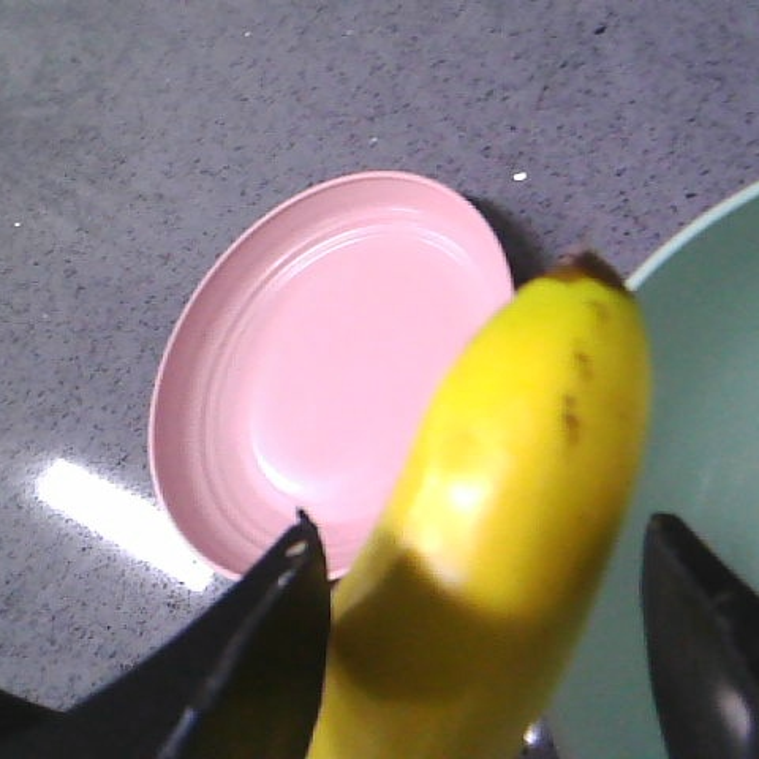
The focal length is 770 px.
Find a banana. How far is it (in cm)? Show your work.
Location: (462, 601)
Edges: (399, 482), (600, 574)
Size in the image = sqrt((600 - 399)^2 + (574 - 482)^2) = 221 px
Real size ≈ 3.4 cm
Depth = focal length * real size / size in the image = 770 * 3.4 / 221 = 11.8 cm
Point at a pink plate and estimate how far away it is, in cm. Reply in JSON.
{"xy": [315, 340], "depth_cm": 38.5}
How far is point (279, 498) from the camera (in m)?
0.355
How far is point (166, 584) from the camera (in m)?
0.369
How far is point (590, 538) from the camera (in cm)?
11.6
